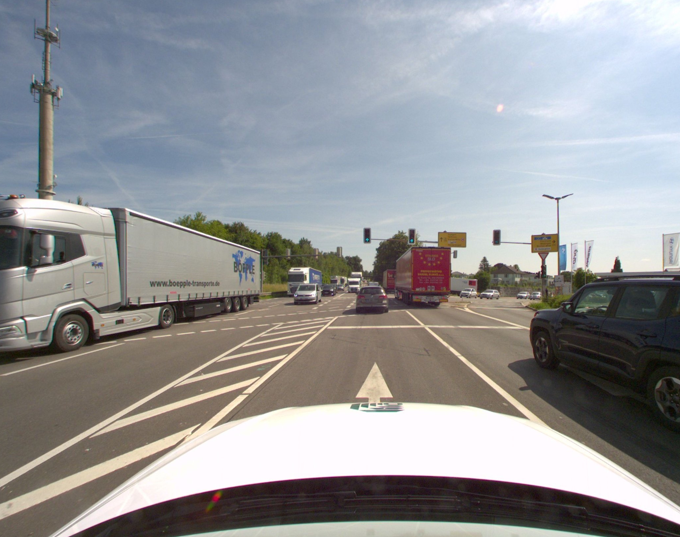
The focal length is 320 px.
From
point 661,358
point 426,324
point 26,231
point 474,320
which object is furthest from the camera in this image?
point 474,320

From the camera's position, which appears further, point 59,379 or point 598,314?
point 59,379

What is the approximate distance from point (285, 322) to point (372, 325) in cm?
400

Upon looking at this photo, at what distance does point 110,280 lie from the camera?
1016cm

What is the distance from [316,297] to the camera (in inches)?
1028

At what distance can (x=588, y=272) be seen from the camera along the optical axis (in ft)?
133

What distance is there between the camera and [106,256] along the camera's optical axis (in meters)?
10.1

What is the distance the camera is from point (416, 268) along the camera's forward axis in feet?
65.9

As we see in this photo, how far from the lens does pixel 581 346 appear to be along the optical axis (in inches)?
173

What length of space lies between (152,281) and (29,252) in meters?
3.06

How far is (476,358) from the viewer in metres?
6.21

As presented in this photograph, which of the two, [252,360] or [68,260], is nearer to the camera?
[252,360]

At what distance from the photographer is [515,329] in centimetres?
1029

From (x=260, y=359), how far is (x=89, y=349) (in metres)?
5.28

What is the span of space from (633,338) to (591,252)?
4511cm

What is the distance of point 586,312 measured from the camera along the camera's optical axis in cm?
440

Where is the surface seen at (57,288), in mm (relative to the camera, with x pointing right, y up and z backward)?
(-6791, -497, -8517)

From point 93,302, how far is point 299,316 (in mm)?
8168

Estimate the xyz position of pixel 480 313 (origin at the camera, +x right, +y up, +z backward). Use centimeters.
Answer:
(752, -238, -1627)

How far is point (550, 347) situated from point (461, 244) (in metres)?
23.2

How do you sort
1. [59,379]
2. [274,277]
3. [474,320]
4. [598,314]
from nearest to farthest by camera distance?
[598,314] → [59,379] → [474,320] → [274,277]

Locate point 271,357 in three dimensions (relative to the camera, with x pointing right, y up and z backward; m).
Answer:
(-1.42, -1.89, -6.97)

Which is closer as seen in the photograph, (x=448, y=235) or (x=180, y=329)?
(x=180, y=329)
